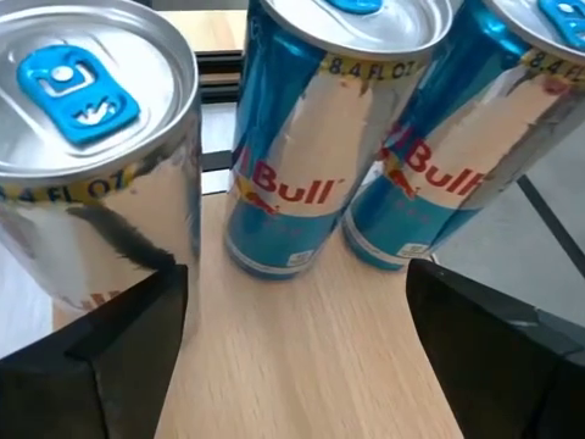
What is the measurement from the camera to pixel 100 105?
77 mm

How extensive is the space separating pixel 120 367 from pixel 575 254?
1.858 meters

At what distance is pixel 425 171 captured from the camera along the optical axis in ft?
0.503

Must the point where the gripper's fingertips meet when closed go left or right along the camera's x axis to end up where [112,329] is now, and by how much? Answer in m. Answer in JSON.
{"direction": "left", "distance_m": 0.032}

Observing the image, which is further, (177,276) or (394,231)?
(394,231)

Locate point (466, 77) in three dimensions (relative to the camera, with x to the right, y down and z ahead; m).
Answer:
(0.053, -0.043, 0.125)

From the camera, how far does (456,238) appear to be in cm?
149.7

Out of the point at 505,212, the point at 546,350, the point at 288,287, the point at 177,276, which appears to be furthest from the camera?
the point at 505,212

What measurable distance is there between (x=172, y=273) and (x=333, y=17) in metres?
0.074

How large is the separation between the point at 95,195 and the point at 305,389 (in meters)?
0.138

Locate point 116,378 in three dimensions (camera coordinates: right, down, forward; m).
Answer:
(-0.030, 0.027, 0.065)

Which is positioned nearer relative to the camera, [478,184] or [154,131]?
[154,131]

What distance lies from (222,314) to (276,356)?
0.105 feet

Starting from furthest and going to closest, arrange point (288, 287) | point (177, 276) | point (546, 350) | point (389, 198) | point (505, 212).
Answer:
point (505, 212) → point (288, 287) → point (389, 198) → point (177, 276) → point (546, 350)

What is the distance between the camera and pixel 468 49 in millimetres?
120

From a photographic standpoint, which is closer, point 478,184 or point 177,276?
point 177,276

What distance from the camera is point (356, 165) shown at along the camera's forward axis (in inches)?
5.08

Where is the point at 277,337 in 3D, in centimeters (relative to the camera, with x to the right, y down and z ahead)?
(-0.7, 5.5, 18.7)

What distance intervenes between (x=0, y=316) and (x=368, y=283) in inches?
11.52

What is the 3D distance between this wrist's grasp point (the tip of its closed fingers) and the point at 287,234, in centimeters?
5.4

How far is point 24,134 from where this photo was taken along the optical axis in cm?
7.1

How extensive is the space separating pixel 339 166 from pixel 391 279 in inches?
4.22

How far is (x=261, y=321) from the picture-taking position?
18.9 cm

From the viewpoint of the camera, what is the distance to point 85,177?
2.78 inches

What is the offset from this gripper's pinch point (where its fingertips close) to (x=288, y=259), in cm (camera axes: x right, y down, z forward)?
(-0.3, -0.1, 7.1)

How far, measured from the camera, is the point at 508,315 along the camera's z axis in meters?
0.075

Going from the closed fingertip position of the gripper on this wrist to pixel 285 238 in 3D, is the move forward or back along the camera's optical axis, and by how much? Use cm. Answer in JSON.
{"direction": "forward", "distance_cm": 5.5}
